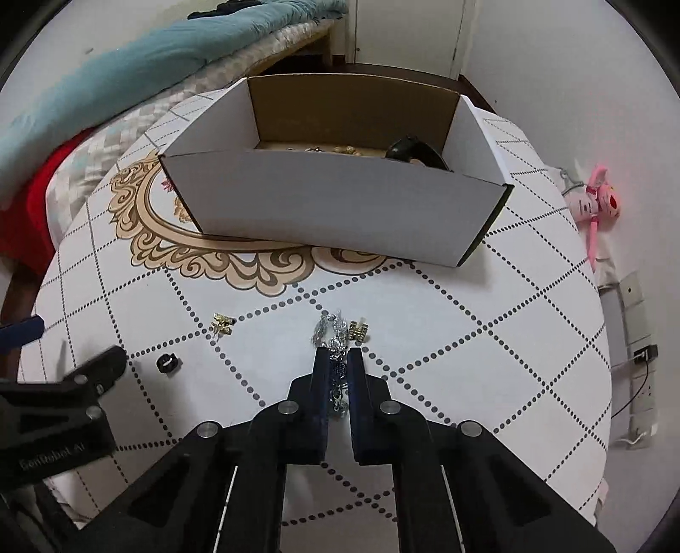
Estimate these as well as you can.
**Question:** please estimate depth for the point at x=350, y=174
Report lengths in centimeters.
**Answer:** ~10.5 centimeters

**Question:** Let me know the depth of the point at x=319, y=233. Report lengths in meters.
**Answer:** ~0.146 meters

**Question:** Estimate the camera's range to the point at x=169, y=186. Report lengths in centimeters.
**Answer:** ~19.0 centimeters

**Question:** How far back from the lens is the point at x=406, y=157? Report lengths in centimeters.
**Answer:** ~16.6 centimeters

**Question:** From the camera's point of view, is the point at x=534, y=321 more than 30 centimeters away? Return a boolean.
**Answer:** false

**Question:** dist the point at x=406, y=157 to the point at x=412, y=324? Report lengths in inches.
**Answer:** ~4.6 inches

